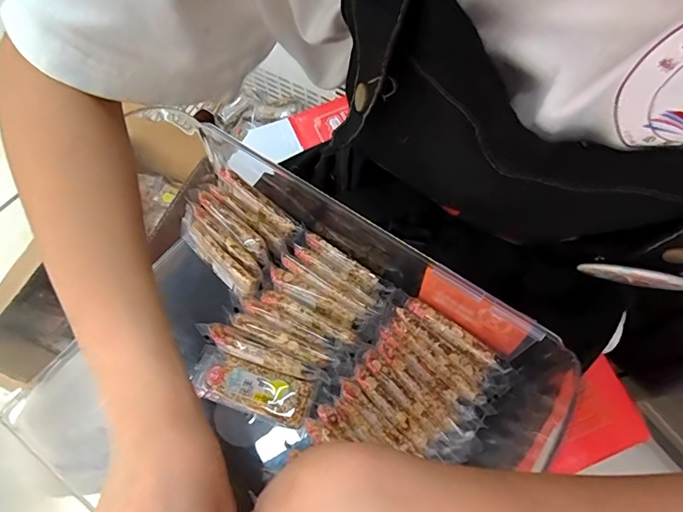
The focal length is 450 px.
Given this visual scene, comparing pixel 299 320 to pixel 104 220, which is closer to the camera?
pixel 104 220

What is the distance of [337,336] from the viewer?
0.351 meters

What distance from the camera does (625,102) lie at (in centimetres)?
15.6

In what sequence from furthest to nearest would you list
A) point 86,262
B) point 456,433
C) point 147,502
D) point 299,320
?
point 299,320 → point 456,433 → point 86,262 → point 147,502

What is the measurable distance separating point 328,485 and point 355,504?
1.4 centimetres

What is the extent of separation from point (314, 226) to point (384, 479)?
240mm

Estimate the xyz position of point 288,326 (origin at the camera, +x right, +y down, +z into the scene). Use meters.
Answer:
(-0.042, 0.056, 0.354)

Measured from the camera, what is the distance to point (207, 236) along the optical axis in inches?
15.36

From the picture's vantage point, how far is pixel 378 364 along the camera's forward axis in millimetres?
340

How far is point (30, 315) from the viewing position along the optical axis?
2.117ft

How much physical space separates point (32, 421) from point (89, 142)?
0.248 meters

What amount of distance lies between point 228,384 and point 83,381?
0.130 meters

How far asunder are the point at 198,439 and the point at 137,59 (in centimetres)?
20.7

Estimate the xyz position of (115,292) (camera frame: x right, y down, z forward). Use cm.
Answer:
(-12.4, 2.0, 24.3)

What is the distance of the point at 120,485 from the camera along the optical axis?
0.224 metres

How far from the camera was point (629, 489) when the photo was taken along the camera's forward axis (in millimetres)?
178

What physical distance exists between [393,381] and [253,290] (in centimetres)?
13.6

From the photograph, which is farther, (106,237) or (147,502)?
(106,237)

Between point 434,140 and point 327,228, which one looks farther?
point 327,228

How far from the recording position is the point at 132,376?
0.237 m

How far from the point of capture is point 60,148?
0.771 feet

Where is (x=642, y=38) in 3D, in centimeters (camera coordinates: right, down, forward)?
(10.1, -7.3, 15.3)

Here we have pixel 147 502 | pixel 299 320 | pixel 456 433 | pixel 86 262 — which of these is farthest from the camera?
pixel 299 320
